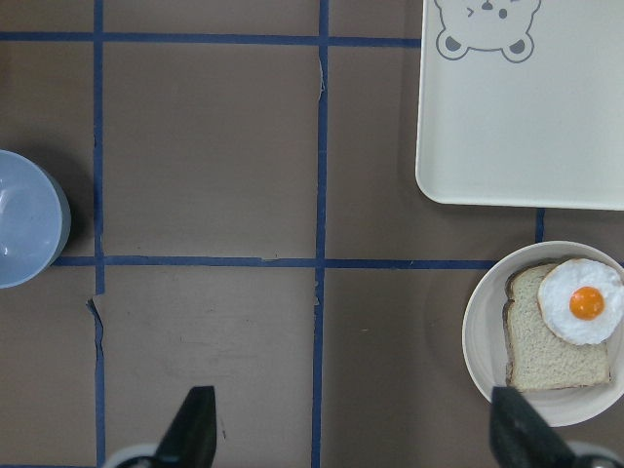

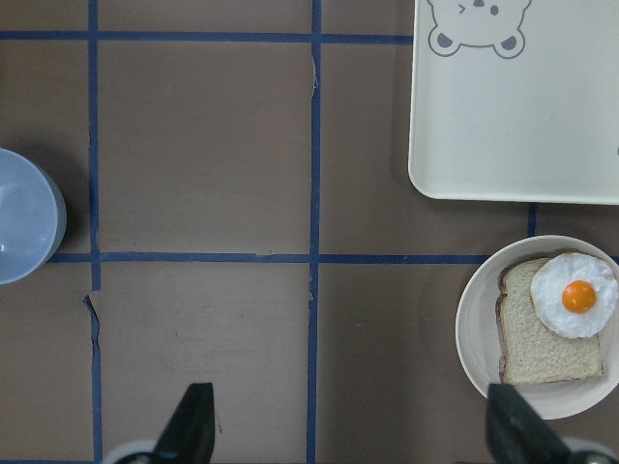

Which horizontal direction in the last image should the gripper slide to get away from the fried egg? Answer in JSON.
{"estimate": "left"}
